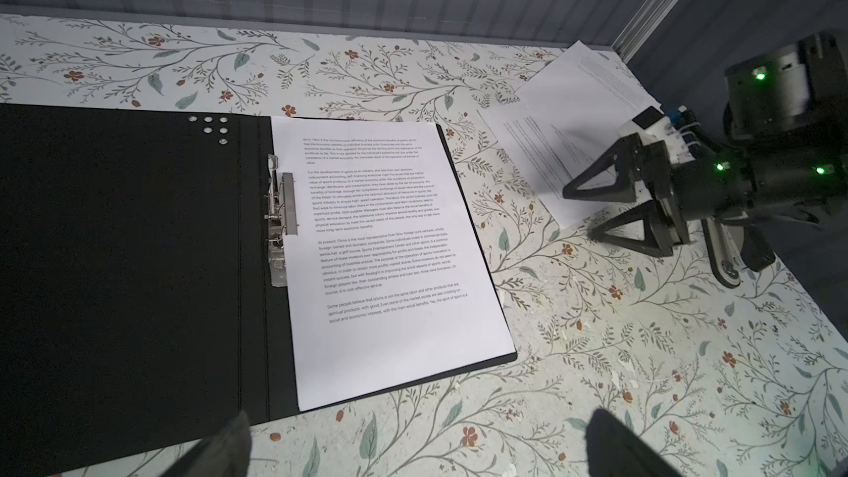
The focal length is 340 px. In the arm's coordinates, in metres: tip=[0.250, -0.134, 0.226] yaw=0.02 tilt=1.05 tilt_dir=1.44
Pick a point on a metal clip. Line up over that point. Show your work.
Metal clip: at (281, 225)
Going straight down, the gripper lands at: (346, 456)
Offset right in the picture ~ -0.082 m
Offset up in the picture ~ 0.181 m
Picture right, in the arm's axes = (cos(yaw), sin(yaw)) = (cos(0.02), sin(0.02)) = (1.000, 0.020)
Picture up, in the arm's axes = (-sin(yaw), cos(yaw)) = (-0.020, 1.000)
Move = offset right * picture right + offset up * picture up = -0.082 * (1.000, 0.020) + 0.181 * (-0.020, 1.000) = (-0.086, 0.179) m
New position = tip + move = (0.250, -0.134) + (-0.086, 0.179) = (0.164, 0.045) m
Distance to move = sqrt((-0.086)**2 + 0.179**2) = 0.199 m
Lined up before the move (within 0.02 m)? 0.199 >= 0.02, so no
